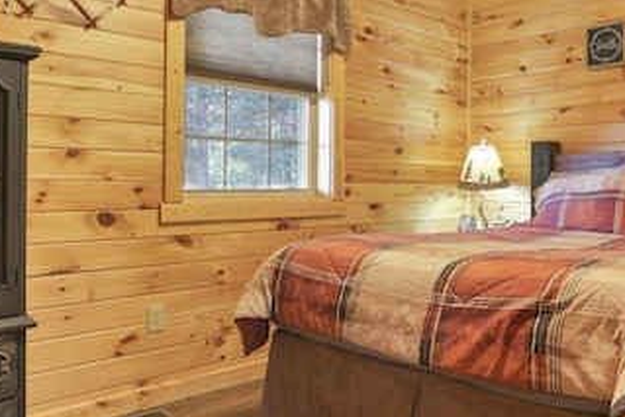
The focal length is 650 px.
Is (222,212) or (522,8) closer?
(222,212)

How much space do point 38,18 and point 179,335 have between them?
1.41 m

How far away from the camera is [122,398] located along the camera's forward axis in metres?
2.89

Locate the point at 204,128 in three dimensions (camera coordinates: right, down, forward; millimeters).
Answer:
(-488, -377, 3238)

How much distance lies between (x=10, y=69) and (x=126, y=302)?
1135 millimetres

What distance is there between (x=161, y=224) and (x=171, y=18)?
2.93ft

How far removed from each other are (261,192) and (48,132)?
1.07 m

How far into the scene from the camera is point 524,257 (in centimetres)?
176

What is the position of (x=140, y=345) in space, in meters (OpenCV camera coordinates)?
(-0.72, 0.59, 2.97)

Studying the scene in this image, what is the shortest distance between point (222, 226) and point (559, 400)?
2.04 metres

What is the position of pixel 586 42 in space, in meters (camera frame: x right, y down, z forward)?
(1.58, -0.97, 3.60)

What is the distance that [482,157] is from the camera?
3.76 m

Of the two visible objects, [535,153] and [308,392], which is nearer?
[308,392]

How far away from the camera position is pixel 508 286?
157 cm

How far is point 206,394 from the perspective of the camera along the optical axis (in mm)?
3126

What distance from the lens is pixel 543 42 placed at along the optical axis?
12.6 feet

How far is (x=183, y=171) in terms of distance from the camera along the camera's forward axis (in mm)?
3092

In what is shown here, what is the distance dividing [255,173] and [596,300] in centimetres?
228

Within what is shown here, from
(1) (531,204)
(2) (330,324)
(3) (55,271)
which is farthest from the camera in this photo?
(1) (531,204)

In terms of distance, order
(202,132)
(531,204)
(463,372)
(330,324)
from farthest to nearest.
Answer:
(531,204)
(202,132)
(330,324)
(463,372)

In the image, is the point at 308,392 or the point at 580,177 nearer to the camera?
the point at 308,392

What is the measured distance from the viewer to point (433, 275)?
5.84ft

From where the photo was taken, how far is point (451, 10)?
4204 millimetres
